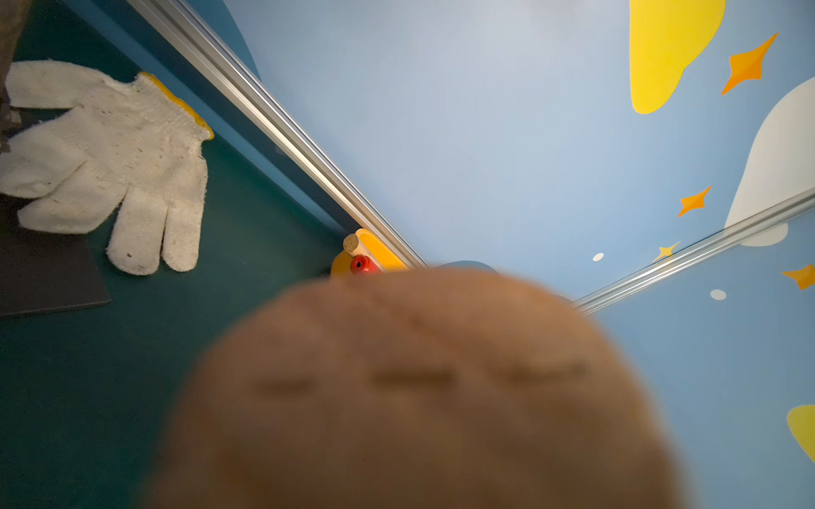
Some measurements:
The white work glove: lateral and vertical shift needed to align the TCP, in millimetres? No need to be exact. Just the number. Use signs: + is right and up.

-230, +70

